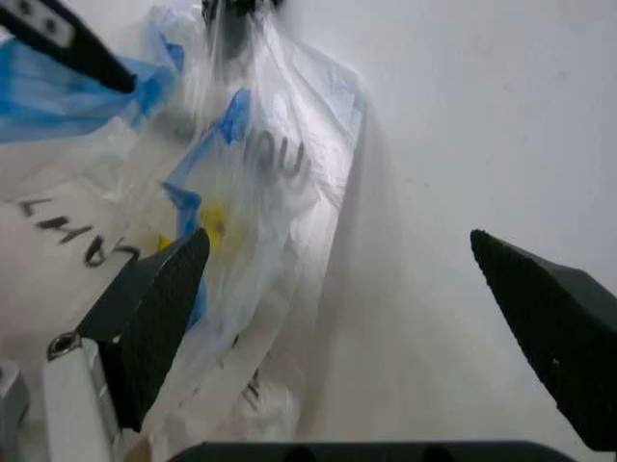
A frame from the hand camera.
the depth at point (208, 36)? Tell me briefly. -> Somewhere near 353 millimeters.
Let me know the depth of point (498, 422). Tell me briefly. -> The camera is 352 millimeters from point (498, 422).
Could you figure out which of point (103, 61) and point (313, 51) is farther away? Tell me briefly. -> The farther one is point (313, 51).
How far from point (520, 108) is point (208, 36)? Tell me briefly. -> Best guess: 329 millimeters.
